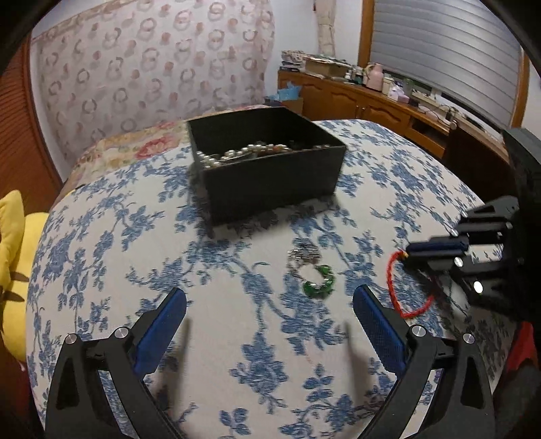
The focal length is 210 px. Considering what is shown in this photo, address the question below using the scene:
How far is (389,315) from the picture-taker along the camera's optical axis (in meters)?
0.078

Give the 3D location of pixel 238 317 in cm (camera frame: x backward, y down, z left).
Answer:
(-12.4, 5.6, 2.1)

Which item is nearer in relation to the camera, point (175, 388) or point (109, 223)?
point (175, 388)

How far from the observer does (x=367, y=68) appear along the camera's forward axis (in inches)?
46.47

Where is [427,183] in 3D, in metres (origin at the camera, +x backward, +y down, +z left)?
(-0.246, -0.071, -0.241)

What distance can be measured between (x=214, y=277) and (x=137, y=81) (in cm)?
203.6

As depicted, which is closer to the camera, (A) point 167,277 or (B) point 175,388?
(B) point 175,388

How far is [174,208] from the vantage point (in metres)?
0.188

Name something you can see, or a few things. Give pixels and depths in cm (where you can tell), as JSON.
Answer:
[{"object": "green bead bracelet", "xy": [320, 282]}, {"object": "worktop", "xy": [142, 243], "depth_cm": 15.8}, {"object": "black box", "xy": [271, 169], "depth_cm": 15.3}, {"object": "red cord bracelet", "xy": [394, 280]}]

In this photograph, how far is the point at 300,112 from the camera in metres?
1.747

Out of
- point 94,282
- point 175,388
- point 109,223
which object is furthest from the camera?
point 109,223

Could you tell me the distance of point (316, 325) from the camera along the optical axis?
0.401 feet

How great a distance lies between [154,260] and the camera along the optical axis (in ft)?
0.487

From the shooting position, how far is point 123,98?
48.09 inches

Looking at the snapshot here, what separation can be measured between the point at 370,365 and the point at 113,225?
0.254 metres

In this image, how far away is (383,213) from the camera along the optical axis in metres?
0.194

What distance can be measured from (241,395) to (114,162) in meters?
1.137

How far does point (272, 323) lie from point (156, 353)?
75mm
